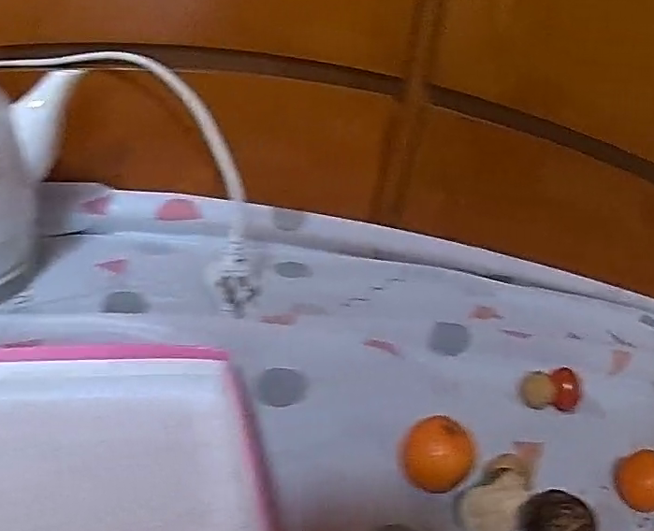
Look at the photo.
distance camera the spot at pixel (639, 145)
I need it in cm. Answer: Approximately 51.3 cm.
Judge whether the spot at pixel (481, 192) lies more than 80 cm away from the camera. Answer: No.
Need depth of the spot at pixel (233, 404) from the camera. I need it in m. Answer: Approximately 0.264 m.
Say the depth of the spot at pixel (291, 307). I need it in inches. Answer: Approximately 16.2 in.
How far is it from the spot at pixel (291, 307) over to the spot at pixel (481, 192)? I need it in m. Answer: Approximately 0.230 m.
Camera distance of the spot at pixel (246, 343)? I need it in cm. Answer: Approximately 34.3 cm.
